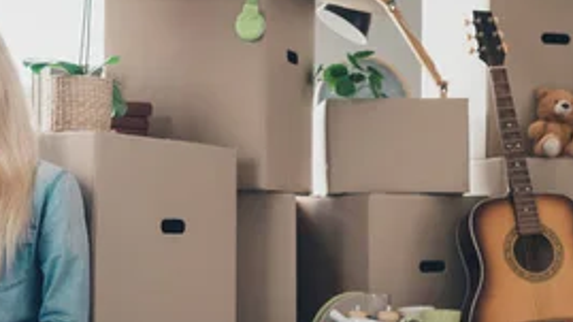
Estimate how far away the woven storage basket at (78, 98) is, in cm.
211.5
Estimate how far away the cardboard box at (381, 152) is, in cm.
259.6
